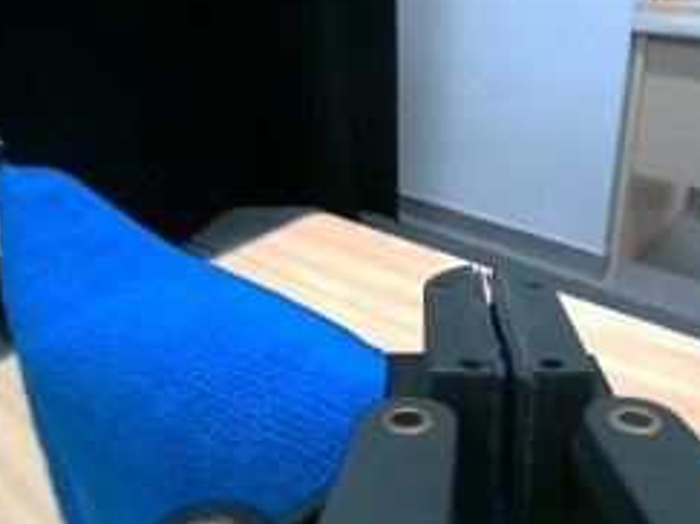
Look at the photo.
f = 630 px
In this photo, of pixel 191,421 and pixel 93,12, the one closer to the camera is pixel 191,421.
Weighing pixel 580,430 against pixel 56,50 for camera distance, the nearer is pixel 580,430.
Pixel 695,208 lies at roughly 6.5 feet from the camera.
